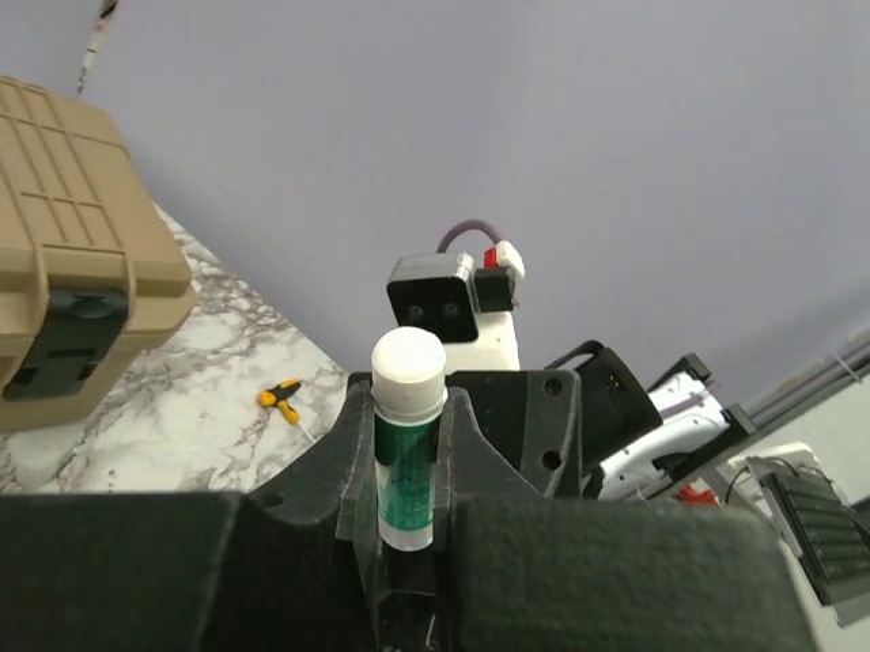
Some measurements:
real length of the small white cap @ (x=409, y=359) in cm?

2.3 centimeters.

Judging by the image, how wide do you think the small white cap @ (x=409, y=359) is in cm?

1.6 centimeters.

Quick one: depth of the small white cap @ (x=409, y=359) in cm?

12.4 centimeters.

